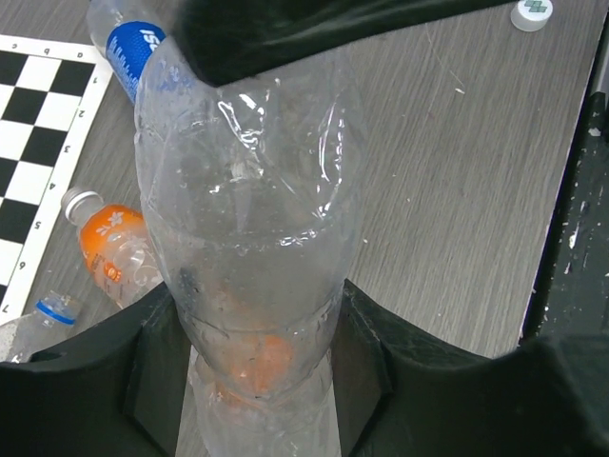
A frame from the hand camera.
the surface at (365, 306) observed depth: 0.109 m
the surface at (379, 109) observed depth: 0.365 m
the surface at (167, 432) observed depth: 0.099 m
the surface at (165, 323) observed depth: 0.096 m
the surface at (230, 162) observed depth: 0.074 m
the surface at (468, 134) observed depth: 0.358 m
depth reading for the surface at (500, 389): 0.044 m
the surface at (468, 134) distance from the surface at (167, 432): 0.336 m
